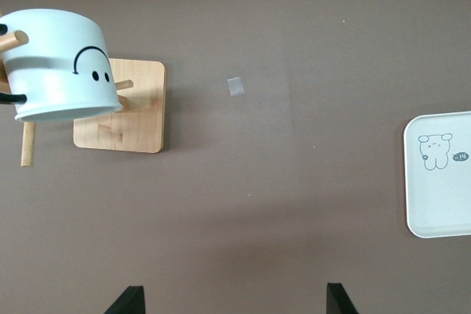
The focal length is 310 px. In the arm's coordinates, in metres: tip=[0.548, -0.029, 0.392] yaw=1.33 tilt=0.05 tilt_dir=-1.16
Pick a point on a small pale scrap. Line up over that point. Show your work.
Small pale scrap: pixel (235, 87)
Going straight down, the gripper lands at: (261, 182)
Gap right in the picture: about -0.043 m
Gap up in the picture: about 0.170 m
Picture right, in the arm's axes = (cos(yaw), sin(yaw)) = (cos(1.33), sin(1.33)) = (0.238, 0.971)
Picture up, in the arm's axes = (-sin(yaw), cos(yaw)) = (-0.971, 0.238)
Move = gap right * picture right + gap up * picture up = -0.043 * (0.238, 0.971) + 0.170 * (-0.971, 0.238) = (-0.175, -0.001) m
New position = tip + move = (0.548, -0.029) + (-0.175, -0.001) = (0.373, -0.030) m
Length of the move = sqrt((-0.175)^2 + (-0.001)^2) = 0.175 m
Lined up to begin with (within 0.02 m)? 0.175 >= 0.02, so no
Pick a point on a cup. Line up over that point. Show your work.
Cup: pixel (60, 64)
Going straight down, the gripper lands at: (261, 182)
Gap right in the picture: about -0.166 m
Gap up in the picture: about 0.149 m
Picture right, in the arm's axes = (cos(yaw), sin(yaw)) = (cos(1.33), sin(1.33)) = (0.238, 0.971)
Picture up, in the arm's axes = (-sin(yaw), cos(yaw)) = (-0.971, 0.238)
Move = gap right * picture right + gap up * picture up = -0.166 * (0.238, 0.971) + 0.149 * (-0.971, 0.238) = (-0.184, -0.126) m
New position = tip + move = (0.548, -0.029) + (-0.184, -0.126) = (0.364, -0.155) m
Length of the move = sqrt((-0.184)^2 + (-0.126)^2) = 0.223 m
Lined up to begin with (within 0.02 m)? 0.223 >= 0.02, so no
